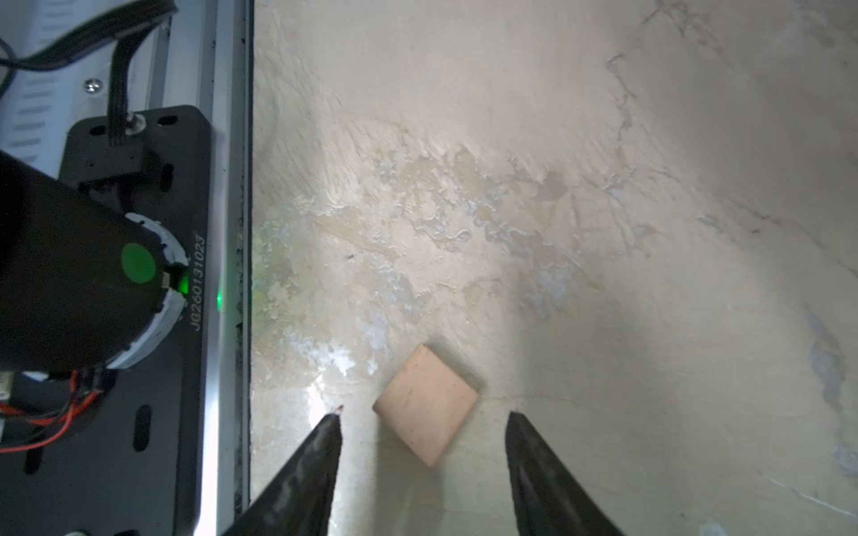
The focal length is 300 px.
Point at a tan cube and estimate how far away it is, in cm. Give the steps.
Pixel: (424, 404)
Edge pixels: (392, 379), (458, 430)
Apparent size = √((458 - 392)² + (430 - 379)²) = 83 px
Real size ≈ 2.9 cm
Depth = focal length × real size / apparent size = 300 × 2.9 / 83 = 10.5 cm
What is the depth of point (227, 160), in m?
0.170
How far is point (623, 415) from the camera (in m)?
0.129
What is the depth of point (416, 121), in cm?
17.7
